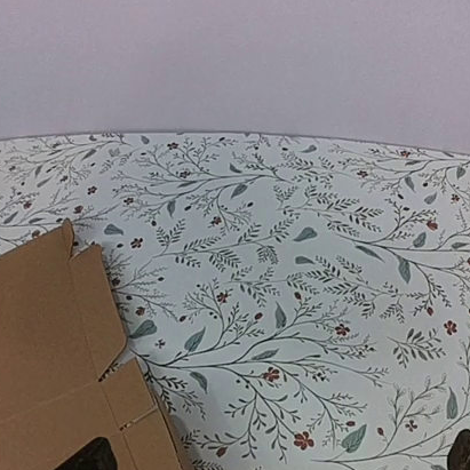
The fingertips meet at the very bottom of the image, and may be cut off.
distance from fingertips to the sheet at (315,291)	35.2 cm.
distance from fingertips to the cardboard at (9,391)	42.5 cm.
